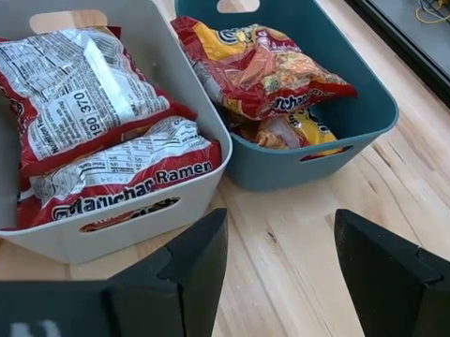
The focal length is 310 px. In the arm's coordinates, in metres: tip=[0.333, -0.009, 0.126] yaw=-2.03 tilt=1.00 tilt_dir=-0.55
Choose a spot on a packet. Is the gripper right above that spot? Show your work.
Packet: pixel (82, 94)
Going straight down, the gripper lands at: (240, 311)
Offset right in the image ≈ -0.118 m
Offset up in the image ≈ 0.108 m
Image right, in the arm's axes = (cos(yaw), sin(yaw)) = (cos(-2.03), sin(-2.03)) = (-0.443, -0.896)
Image up, in the arm's axes = (-sin(yaw), cos(yaw)) = (0.896, -0.443)
Move = offset right × image right + offset up × image up = -0.118 × (-0.443, -0.896) + 0.108 × (0.896, -0.443) = (0.149, 0.058) m
Target = tip + move = (0.333, -0.009) + (0.149, 0.058) = (0.482, 0.049) m
Length of the move = √(0.149² + 0.058²) = 0.160 m
Lined up (within 0.02 m)? 0.160 ≥ 0.02, so no
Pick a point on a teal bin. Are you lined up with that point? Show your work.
Teal bin: pixel (264, 168)
Going straight down, the gripper lands at: (240, 311)
Offset right in the image ≈ 0.008 m
Offset up in the image ≈ 0.085 m
Image right, in the arm's axes = (cos(yaw), sin(yaw)) = (cos(-2.03), sin(-2.03)) = (-0.443, -0.896)
Image up, in the arm's axes = (-sin(yaw), cos(yaw)) = (0.896, -0.443)
Move = offset right × image right + offset up × image up = 0.008 × (-0.443, -0.896) + 0.085 × (0.896, -0.443) = (0.073, -0.045) m
Target = tip + move = (0.333, -0.009) + (0.073, -0.045) = (0.406, -0.054) m
Length of the move = √(0.073² + (-0.045)²) = 0.086 m
Lined up (within 0.02 m)? 0.086 ≥ 0.02, so no
